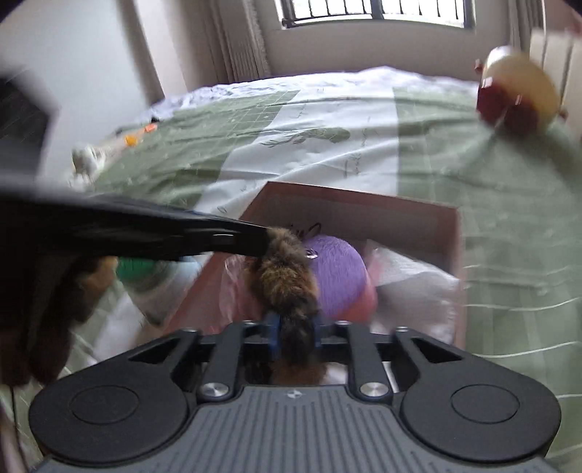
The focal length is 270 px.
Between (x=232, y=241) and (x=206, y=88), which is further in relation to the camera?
(x=206, y=88)

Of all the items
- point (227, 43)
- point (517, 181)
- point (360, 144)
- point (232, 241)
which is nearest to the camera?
point (232, 241)

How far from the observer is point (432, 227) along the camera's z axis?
23.0 cm

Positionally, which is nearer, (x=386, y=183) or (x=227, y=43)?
(x=386, y=183)

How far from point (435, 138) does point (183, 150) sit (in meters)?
0.551

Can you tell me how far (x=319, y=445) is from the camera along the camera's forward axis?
0.041m

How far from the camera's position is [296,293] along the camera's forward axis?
116 mm

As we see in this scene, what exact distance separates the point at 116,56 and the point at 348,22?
1534 mm

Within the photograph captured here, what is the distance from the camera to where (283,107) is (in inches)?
26.34

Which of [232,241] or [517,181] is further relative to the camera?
[517,181]

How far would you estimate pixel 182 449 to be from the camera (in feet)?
0.120

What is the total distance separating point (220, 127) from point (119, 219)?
2.174 feet

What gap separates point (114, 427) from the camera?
1.44 inches

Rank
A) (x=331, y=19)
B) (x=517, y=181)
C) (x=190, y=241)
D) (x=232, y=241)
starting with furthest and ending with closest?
(x=331, y=19)
(x=517, y=181)
(x=232, y=241)
(x=190, y=241)

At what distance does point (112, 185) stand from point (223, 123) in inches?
13.42

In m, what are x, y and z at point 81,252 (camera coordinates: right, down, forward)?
(-0.078, 0.002, 0.076)

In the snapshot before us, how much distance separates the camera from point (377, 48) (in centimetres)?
143.3

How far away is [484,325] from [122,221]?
262mm

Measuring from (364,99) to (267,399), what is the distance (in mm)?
736

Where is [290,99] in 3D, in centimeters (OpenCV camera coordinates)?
(-1.8, -43.4, 72.2)

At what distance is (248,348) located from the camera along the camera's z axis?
0.277 feet

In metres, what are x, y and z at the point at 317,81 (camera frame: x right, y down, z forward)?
(0.082, -0.624, 0.888)

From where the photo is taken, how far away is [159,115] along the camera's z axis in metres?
1.000
